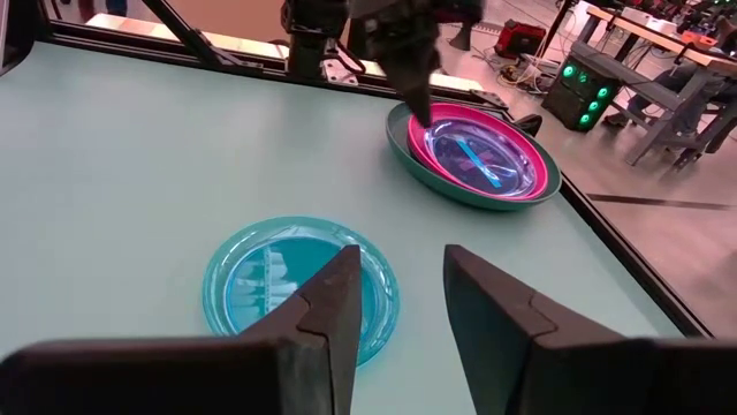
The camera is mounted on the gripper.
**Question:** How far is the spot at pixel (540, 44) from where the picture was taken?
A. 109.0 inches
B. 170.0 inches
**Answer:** B.

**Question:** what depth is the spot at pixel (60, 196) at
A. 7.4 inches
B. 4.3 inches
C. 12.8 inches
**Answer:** C.

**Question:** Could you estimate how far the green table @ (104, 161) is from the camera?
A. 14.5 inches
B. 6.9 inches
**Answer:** A.

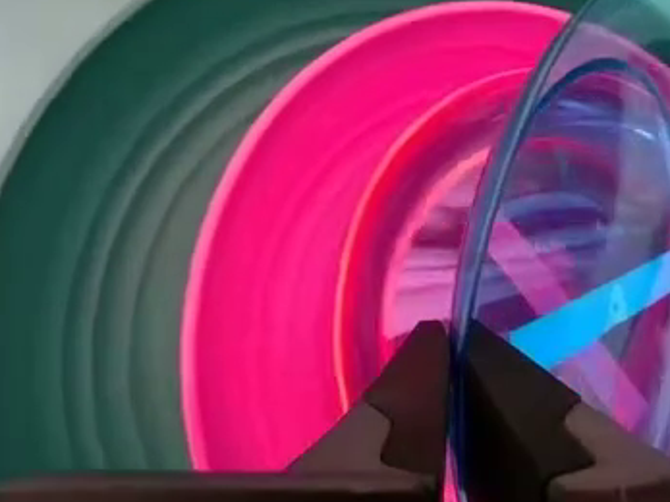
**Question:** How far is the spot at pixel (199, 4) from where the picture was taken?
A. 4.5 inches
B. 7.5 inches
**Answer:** B.

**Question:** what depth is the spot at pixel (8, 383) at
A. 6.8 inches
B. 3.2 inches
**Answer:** A.

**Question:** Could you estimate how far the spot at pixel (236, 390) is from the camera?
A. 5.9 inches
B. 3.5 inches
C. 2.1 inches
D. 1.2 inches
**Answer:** A.

